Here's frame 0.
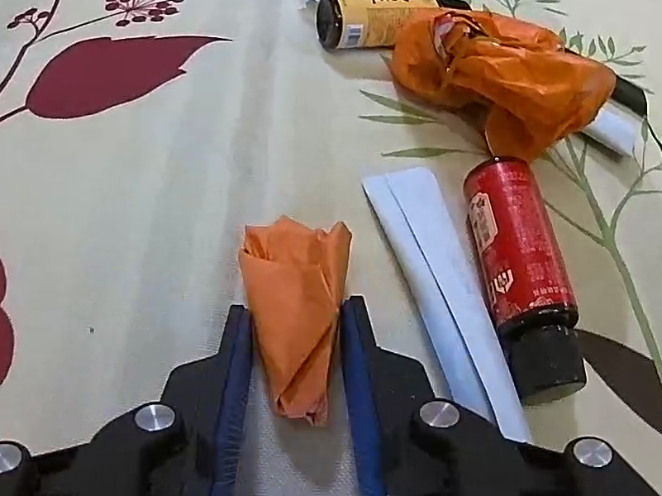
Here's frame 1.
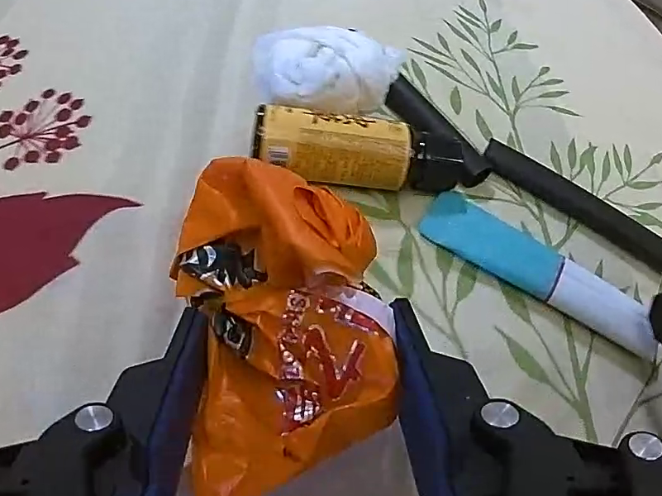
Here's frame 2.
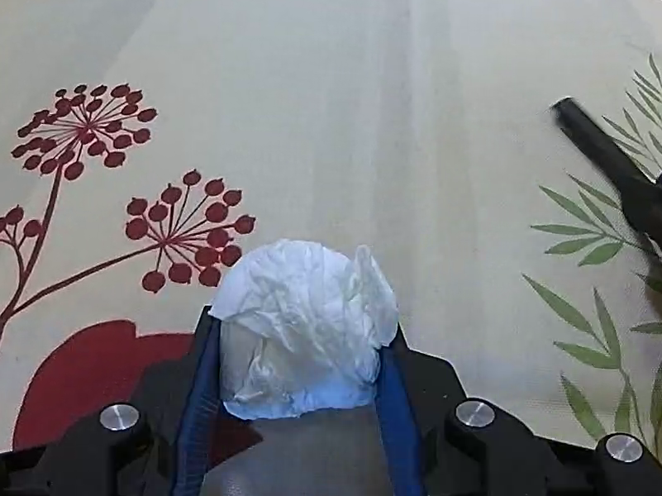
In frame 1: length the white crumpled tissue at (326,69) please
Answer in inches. 2.0 inches
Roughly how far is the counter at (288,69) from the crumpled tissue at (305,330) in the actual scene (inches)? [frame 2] 5.2 inches
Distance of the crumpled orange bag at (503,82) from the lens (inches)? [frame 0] 5.5 inches
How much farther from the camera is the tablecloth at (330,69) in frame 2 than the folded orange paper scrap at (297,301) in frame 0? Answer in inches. 3.4 inches
